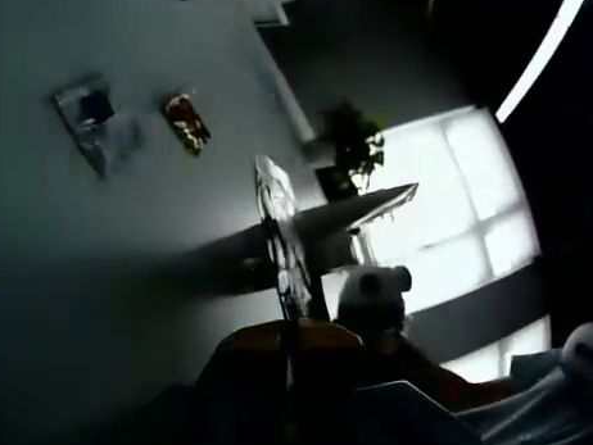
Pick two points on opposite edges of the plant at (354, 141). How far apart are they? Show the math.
True size ≈ 32.0 cm
Edges: (337, 106), (370, 173)
Apparent size = √((370 - 337)² + (173 - 106)²) = 75 px
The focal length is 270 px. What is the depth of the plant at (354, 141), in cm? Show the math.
Distance = focal length × true size / apparent size = 270 × 32.0 / 75 = 115.2 cm
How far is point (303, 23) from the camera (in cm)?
260.1
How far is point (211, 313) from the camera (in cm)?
20.2
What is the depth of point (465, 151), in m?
2.21
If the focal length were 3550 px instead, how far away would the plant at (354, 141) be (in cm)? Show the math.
Distance = focal length × true size / apparent size = 3550 × 32.0 / 75 = 1514.7 cm
